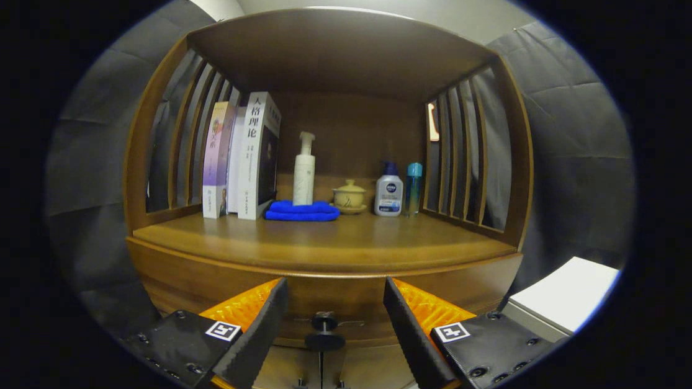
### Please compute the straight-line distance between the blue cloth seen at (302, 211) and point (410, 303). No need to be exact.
Just about 27 centimetres.

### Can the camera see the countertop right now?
Yes

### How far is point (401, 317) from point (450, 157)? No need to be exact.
About 40 centimetres, straight-line.

